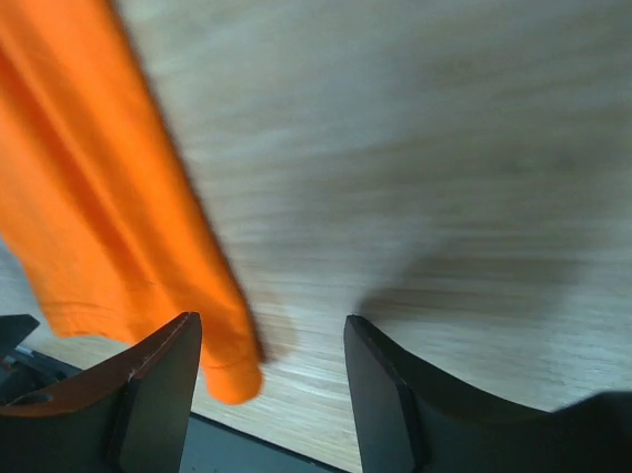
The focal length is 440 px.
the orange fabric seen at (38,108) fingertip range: 5.6 inches.
